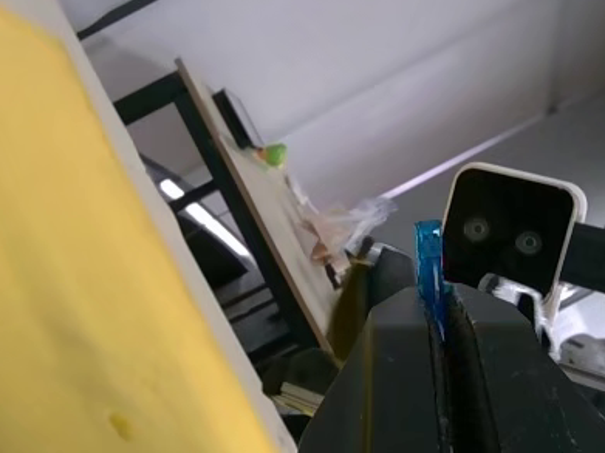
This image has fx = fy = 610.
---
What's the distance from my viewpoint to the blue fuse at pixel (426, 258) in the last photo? about 93 mm
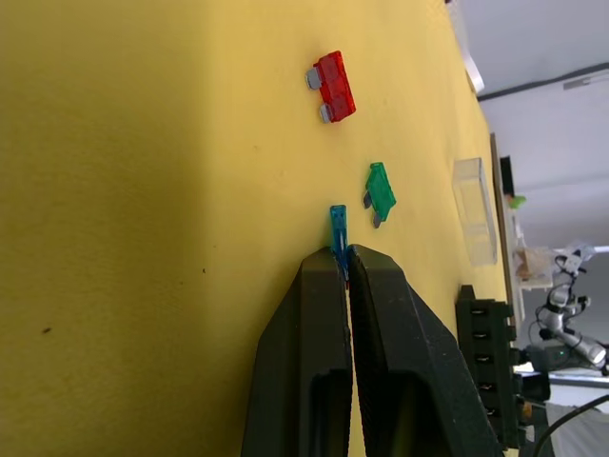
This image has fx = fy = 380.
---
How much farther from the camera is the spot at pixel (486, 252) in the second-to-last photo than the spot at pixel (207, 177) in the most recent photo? 142 mm
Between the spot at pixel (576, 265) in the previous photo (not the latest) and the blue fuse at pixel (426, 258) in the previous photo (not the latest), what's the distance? about 129 mm
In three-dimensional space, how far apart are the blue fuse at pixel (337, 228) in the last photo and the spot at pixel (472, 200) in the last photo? about 233 mm
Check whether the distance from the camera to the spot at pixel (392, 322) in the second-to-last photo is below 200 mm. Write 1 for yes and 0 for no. 1
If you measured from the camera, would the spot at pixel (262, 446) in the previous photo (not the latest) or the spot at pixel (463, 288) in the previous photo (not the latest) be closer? the spot at pixel (463, 288) in the previous photo (not the latest)
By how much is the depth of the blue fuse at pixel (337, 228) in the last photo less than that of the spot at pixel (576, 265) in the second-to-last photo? 90 mm
